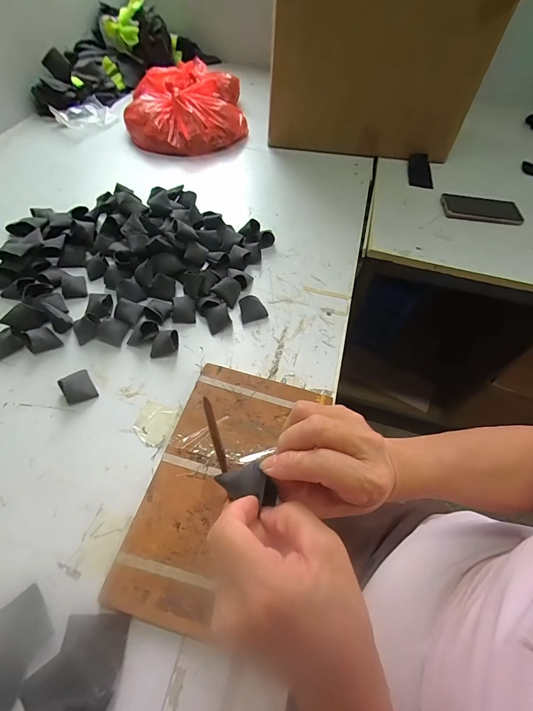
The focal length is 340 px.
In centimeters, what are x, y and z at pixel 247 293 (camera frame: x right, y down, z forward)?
(-3.2, -10.4, 55.8)

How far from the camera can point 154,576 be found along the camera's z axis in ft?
1.048

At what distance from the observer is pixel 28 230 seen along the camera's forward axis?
57.7cm

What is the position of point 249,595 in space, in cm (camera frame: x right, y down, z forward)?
(-0.8, 10.8, 15.1)

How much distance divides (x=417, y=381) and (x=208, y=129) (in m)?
0.940

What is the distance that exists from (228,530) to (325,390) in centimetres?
30.9

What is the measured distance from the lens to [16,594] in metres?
0.313

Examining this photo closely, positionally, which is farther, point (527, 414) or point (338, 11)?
point (527, 414)

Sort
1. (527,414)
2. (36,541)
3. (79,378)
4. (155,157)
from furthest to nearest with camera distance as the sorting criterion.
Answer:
(527,414)
(155,157)
(79,378)
(36,541)

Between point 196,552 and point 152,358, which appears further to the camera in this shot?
point 152,358

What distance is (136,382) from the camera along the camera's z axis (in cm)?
44.8

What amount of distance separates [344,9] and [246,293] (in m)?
0.436

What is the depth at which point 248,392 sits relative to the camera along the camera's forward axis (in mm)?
439

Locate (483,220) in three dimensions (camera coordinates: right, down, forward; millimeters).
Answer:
(457, -285, 708)

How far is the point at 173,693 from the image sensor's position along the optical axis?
0.936ft

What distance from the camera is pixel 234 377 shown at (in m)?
0.452

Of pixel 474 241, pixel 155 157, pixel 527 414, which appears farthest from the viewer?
pixel 527 414

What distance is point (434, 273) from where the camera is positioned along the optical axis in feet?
2.110

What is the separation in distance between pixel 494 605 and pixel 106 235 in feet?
2.214

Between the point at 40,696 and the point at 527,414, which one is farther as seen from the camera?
the point at 527,414

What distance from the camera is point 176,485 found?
1.208ft

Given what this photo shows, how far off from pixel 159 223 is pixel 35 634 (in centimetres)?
57.2

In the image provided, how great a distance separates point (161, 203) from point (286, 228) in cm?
23.6
